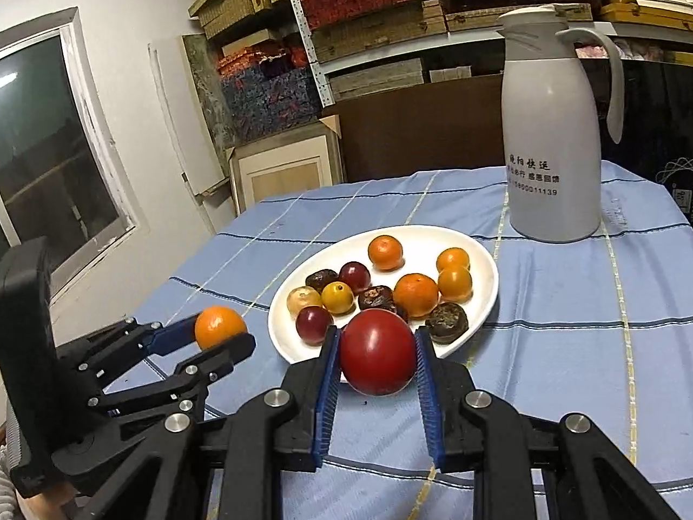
Under the rule 'ignore the dark red fruit at 311,321 unless it is the farther of it and the orange fruit at 215,323 from the lens', is the dark red fruit at 311,321 ignored? Answer: No
Of the statements the red tomato at 377,346 is nearer or the orange fruit at 215,323 is nearer, regarding closeness to the lens, which one is an error? Answer: The orange fruit is nearer
Would the orange fruit at 215,323 mostly fit inside a crop of the image's left half? Answer: Yes
Does hugging the left side of the frame give less or more clearance from the orange fruit at 215,323 than hugging the right side? Answer: Less
